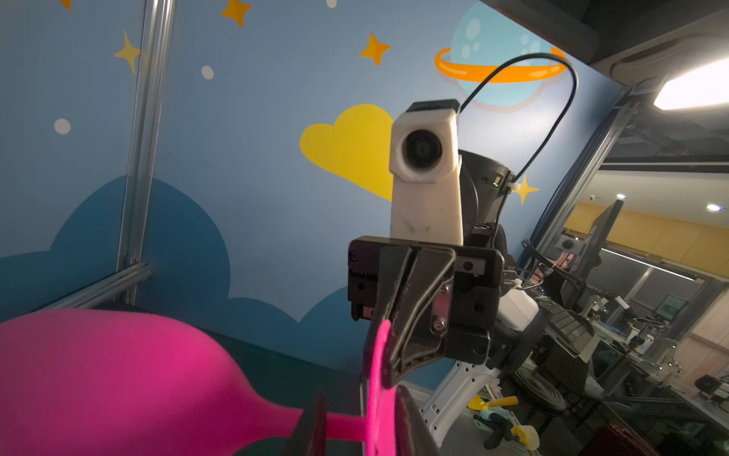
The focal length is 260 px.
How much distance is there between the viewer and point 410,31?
55.8 centimetres

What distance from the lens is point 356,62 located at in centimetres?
57.0

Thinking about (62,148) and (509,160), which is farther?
(509,160)

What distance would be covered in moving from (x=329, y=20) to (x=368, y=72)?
122mm

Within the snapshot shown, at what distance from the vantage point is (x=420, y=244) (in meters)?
0.163

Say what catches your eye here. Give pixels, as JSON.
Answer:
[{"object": "stem", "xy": [342, 428]}]

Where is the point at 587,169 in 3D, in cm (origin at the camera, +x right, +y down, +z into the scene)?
(56.2, -19.4, 62.9)

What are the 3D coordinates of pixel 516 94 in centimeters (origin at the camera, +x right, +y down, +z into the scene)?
(37.1, -34.9, 60.2)

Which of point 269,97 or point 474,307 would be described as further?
point 269,97

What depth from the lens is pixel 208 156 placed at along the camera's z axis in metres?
0.619

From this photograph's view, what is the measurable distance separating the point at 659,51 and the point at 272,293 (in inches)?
107.71

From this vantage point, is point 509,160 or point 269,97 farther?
point 509,160

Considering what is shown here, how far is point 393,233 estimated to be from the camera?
17.8cm

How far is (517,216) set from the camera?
2.264 feet

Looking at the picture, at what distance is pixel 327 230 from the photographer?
0.685 m

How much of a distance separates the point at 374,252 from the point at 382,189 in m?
0.511

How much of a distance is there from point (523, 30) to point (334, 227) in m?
0.597

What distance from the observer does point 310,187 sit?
0.649 meters
